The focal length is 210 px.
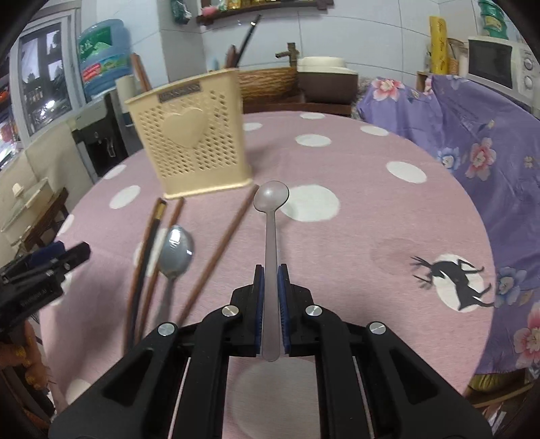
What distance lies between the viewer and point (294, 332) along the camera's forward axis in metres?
0.070

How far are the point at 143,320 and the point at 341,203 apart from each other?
0.242m

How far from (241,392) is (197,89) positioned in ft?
0.904

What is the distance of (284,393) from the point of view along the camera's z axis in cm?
9.8

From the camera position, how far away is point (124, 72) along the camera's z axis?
0.619m

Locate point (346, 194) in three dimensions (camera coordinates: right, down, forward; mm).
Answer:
(94, -30, 246)

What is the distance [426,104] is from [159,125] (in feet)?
2.937

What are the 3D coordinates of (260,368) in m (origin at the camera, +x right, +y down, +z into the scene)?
(-0.007, 0.102, 0.114)

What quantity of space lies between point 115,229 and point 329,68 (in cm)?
74.8

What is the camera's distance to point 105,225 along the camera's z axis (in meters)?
0.253

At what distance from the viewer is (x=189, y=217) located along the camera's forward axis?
0.242 meters

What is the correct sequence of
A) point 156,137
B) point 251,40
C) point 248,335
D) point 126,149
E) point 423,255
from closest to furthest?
point 248,335 → point 423,255 → point 156,137 → point 126,149 → point 251,40

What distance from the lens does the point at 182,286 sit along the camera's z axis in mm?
169

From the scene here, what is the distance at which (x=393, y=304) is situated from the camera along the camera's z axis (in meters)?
0.135

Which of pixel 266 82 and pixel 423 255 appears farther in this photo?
pixel 266 82

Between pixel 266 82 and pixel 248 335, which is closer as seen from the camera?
pixel 248 335

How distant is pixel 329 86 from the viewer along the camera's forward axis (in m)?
0.605

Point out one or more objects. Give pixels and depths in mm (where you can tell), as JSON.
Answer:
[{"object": "grey plastic spoon", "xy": [272, 209], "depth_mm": 192}, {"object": "purple floral cloth", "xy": [473, 142]}]
